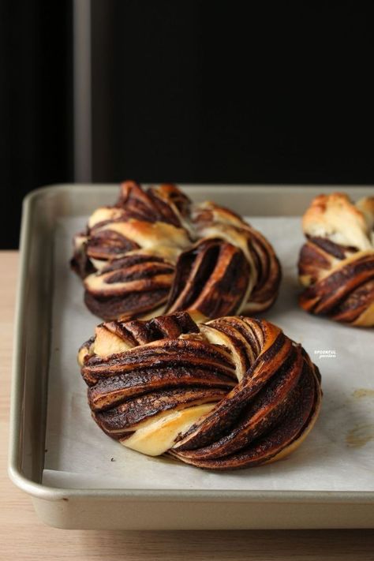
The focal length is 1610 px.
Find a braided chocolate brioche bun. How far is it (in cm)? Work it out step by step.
Position in the image: (201, 387)
Edges: (83, 371), (319, 406)
Size in the image = √((319 - 83)² + (406 - 371)²) = 239 px
True size ≈ 11.5 cm
Depth = focal length · true size / size in the image = 1610 · 11.5 / 239 = 77.5 cm
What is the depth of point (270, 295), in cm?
93.4
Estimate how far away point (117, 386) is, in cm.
77.7
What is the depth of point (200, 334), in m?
0.795
